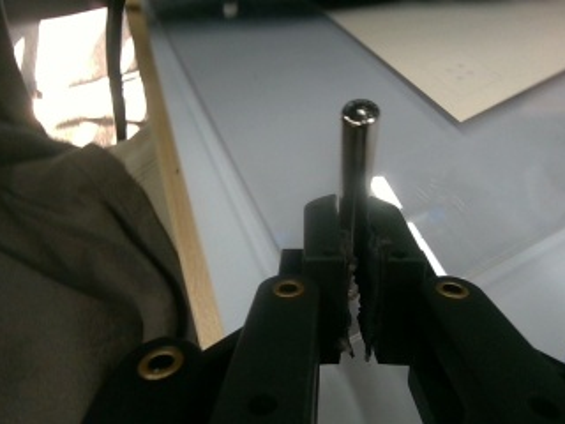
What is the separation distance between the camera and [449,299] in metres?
0.068

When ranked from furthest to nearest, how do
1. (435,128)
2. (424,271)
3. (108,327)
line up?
1. (108,327)
2. (435,128)
3. (424,271)

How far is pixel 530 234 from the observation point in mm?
149

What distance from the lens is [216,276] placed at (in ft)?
0.520

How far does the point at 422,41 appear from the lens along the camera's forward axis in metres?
0.218

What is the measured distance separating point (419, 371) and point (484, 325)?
0.063 feet

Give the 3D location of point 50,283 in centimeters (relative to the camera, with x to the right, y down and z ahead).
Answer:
(-13.0, 4.0, 22.5)

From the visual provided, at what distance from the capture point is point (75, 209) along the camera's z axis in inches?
10.06

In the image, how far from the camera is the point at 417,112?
192mm

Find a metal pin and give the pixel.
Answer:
(359,140)

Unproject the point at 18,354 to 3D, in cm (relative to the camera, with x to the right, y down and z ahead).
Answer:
(-13.0, 7.1, 19.9)

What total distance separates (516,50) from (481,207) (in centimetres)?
10.9

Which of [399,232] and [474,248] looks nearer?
[399,232]

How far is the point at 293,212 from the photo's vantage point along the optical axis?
0.171 meters

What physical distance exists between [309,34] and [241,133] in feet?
0.283

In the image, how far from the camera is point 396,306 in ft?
0.253

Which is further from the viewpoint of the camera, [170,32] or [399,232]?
[170,32]

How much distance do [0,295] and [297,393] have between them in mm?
221
